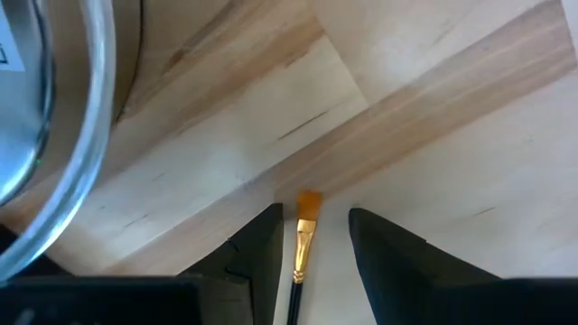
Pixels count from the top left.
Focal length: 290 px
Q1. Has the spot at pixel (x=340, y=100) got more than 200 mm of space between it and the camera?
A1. no

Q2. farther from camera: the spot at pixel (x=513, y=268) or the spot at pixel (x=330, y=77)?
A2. the spot at pixel (x=513, y=268)

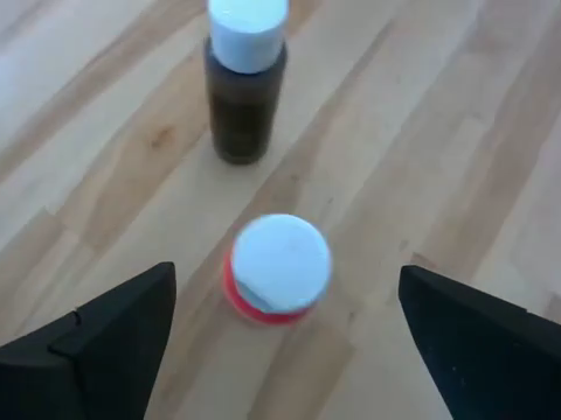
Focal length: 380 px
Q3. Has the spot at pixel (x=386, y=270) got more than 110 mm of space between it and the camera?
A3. yes

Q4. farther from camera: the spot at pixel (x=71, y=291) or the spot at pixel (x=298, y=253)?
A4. the spot at pixel (x=71, y=291)

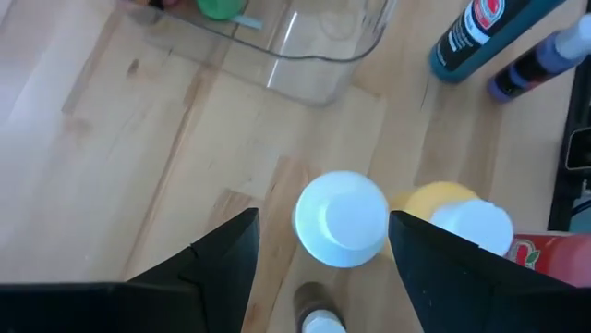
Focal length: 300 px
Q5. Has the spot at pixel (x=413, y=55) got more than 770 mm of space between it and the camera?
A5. no

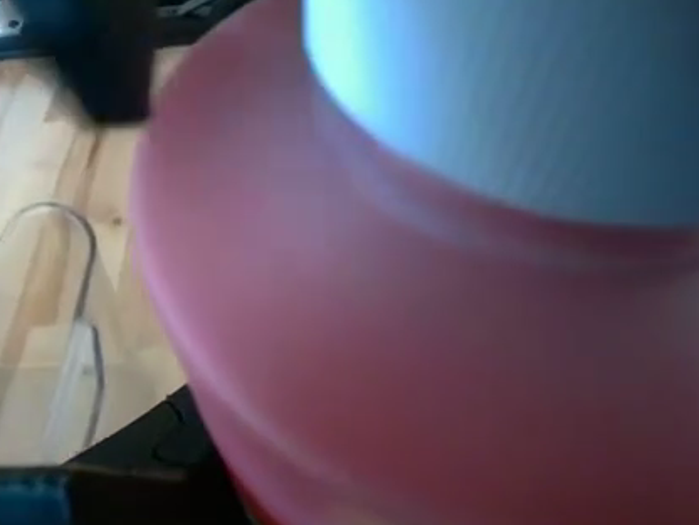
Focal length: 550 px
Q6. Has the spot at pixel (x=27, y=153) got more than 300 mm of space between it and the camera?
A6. yes

